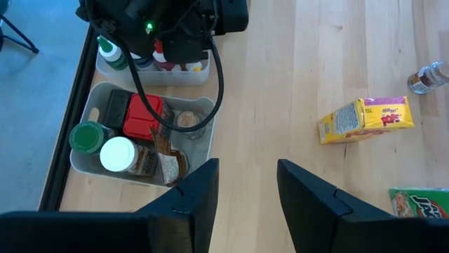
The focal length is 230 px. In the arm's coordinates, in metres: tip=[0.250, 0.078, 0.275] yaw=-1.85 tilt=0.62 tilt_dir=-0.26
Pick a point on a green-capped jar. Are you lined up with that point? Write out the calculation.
Green-capped jar: at (87, 137)
Going straight down, the gripper lands at: (235, 185)
Gap right in the image ≈ -0.194 m
Gap up in the image ≈ 0.057 m
Image right, in the arm's axes = (cos(yaw), sin(yaw)) = (cos(-1.85), sin(-1.85)) = (-0.276, -0.961)
Image up, in the arm's axes = (-sin(yaw), cos(yaw)) = (0.961, -0.276)
Move = gap right × image right + gap up × image up = -0.194 × (-0.276, -0.961) + 0.057 × (0.961, -0.276) = (0.108, 0.171) m
Goal = tip + move = (0.250, 0.078) + (0.108, 0.171) = (0.358, 0.249) m
Distance to move = √(0.108² + 0.171²) = 0.202 m
Lined up (within 0.02 m)? 0.202 ≥ 0.02, so no
